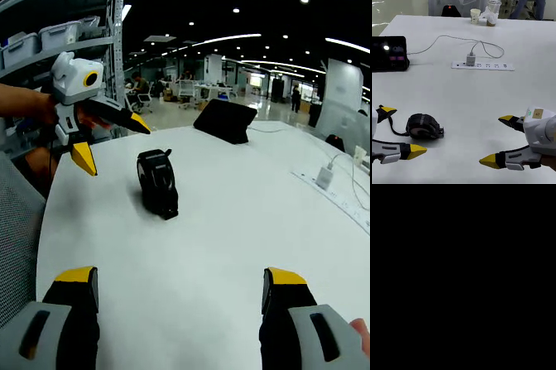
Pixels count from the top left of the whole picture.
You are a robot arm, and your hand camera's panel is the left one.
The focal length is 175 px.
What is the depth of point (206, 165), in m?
0.415
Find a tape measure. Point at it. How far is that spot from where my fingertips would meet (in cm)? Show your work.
Where the fingertips would meet: pixel (186, 264), depth: about 12.5 cm
Tape measure: pixel (158, 184), depth: about 25.5 cm
Ahead = object depth - fingertip depth = 25.5 - 12.5 = 13.0 cm
Right of the fingertips: about -3.8 cm
Down from the fingertips: about -6.2 cm
Total distance = sqrt(ahead^2 + right^2 + down^2) = sqrt(13.0^2 + (-3.8)^2 + (-6.2)^2) = 14.9 cm
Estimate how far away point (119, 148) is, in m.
0.513
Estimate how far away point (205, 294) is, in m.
0.171
